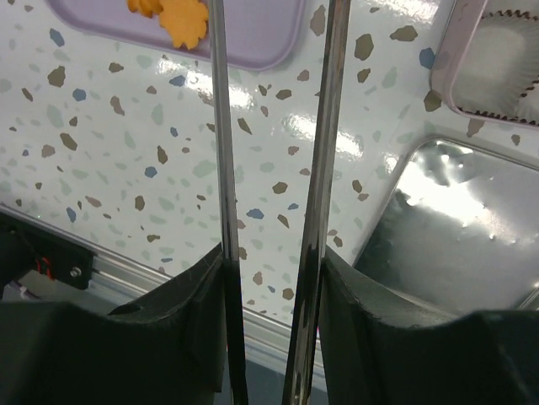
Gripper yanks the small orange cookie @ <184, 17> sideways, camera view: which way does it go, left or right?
right
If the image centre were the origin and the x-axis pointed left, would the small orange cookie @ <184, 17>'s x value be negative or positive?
positive
